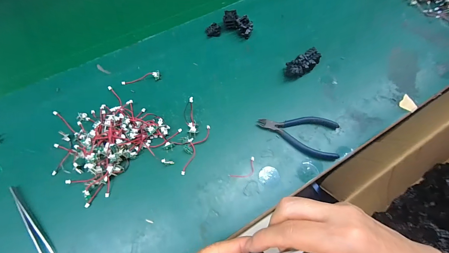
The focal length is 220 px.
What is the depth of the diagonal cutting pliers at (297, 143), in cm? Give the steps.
Edge pixels: (256, 121), (339, 157)
True size across the line of sight ≈ 13.4 cm
Size in pixels = √((339 - 256)² + (157 - 121)²) = 90 px
Depth = focal length × true size / size in pixels = 220 × 13.4 / 90 = 32.8 cm
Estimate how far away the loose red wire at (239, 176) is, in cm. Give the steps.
Edge pixels: (229, 176), (254, 157)
True size across the line of sight ≈ 4.3 cm
Size in pixels = √((254 - 229)² + (176 - 157)²) = 31 px
Depth = focal length × true size / size in pixels = 220 × 4.3 / 31 = 30.5 cm
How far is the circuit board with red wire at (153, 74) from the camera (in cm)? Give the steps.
Edge pixels: (121, 84), (160, 74)
True size across the line of sight ≈ 6.5 cm
Size in pixels = √((160 - 121)² + (84 - 74)²) = 40 px
Depth = focal length × true size / size in pixels = 220 × 6.5 / 40 = 35.8 cm
